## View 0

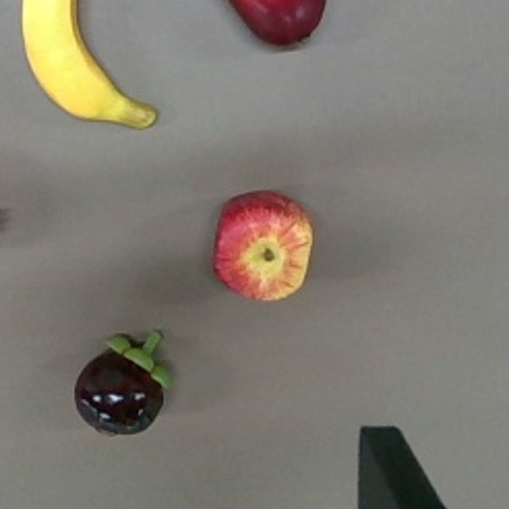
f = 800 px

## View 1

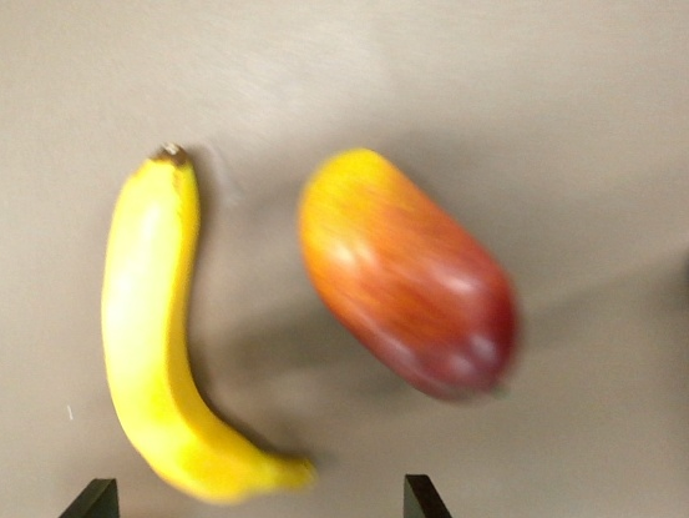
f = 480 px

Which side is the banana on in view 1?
left
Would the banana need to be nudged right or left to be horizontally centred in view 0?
right
